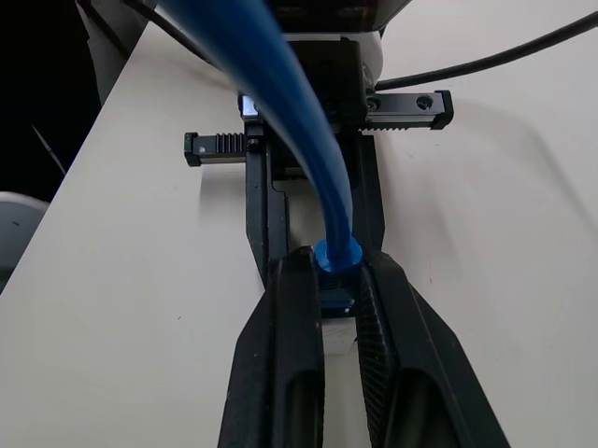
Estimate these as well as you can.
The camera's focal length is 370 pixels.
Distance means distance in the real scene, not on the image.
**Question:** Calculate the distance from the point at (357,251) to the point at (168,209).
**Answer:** 0.123 m

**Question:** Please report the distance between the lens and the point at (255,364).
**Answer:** 0.062 m

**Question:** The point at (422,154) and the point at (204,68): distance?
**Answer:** 0.145 m

